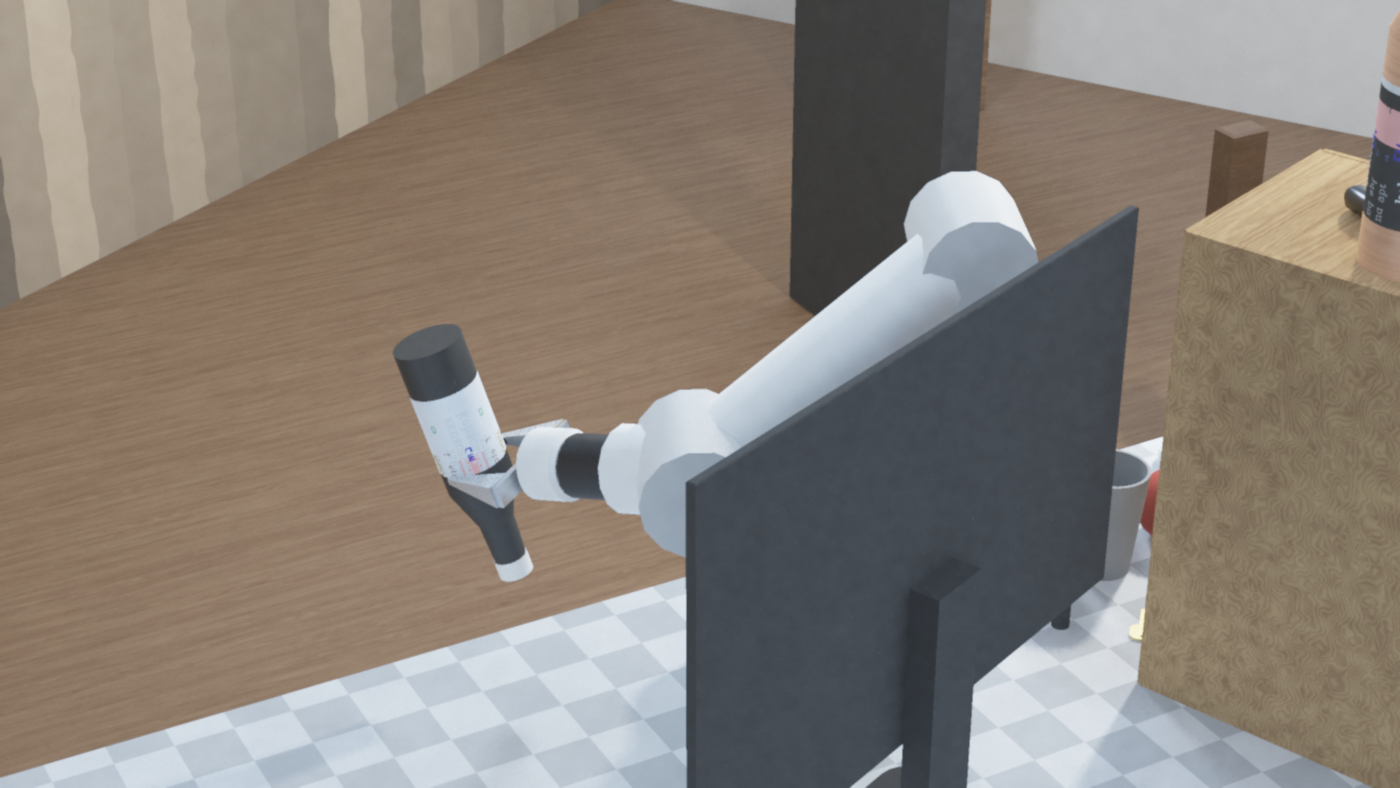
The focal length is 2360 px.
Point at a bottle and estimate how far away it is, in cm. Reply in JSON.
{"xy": [461, 433], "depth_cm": 195.8}
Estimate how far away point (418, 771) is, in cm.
195.6
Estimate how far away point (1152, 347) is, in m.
4.307
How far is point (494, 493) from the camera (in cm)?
192.6
